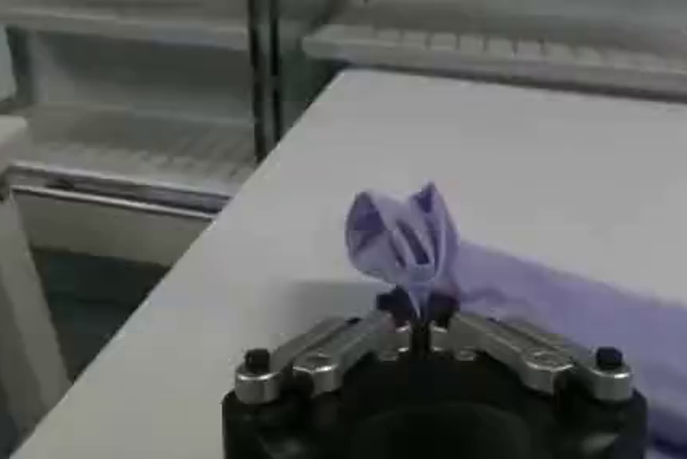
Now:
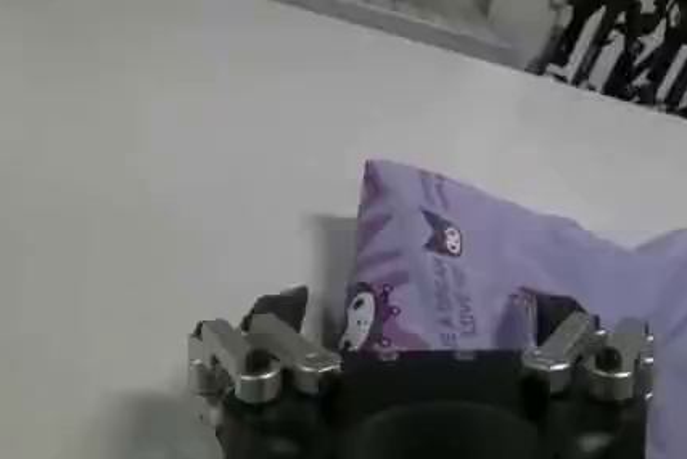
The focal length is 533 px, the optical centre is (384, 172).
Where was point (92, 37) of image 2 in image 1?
[474, 171]
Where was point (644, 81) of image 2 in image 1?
out of view
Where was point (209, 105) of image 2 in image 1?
[613, 230]
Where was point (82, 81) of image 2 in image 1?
[504, 221]
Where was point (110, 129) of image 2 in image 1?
[562, 272]
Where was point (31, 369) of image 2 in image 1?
out of view
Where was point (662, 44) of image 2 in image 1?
out of view
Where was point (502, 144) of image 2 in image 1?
out of view
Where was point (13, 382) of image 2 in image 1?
out of view
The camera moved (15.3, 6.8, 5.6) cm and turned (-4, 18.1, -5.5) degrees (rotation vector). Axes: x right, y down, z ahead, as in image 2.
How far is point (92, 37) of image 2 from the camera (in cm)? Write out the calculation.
In image 1: (474, 171)
Lens distortion: small
With the camera's turn undone = (474, 171) rotated by (4, -18.1, 5.5) degrees = (306, 134)
Disparity in x = 306 - 92 = 214 px
Pixels from centre = 306 - 384 = -78 px
Depth = (focal length * move right - pixels from centre * move ahead) / disparity = (533 * 15.3 - (-78) * 5.6) / 214 = (8154.9 - (-436.8)) / 214 = 8591.7 / 214 = 40.1 cm
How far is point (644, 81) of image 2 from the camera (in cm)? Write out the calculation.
In image 1: out of view, so can't triangulate
Depth ≈ 124.8 cm
